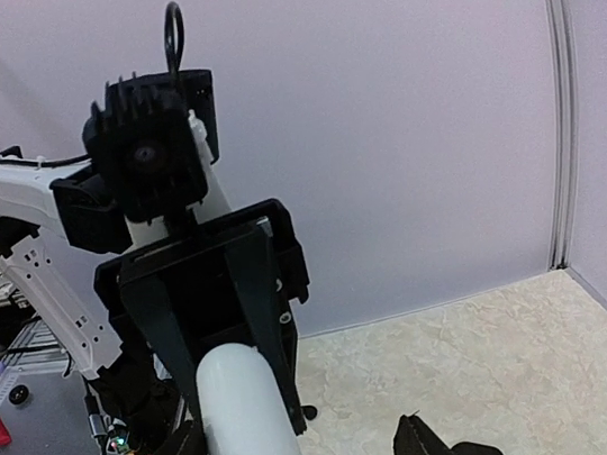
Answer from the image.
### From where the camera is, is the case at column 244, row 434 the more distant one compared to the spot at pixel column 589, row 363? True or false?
false

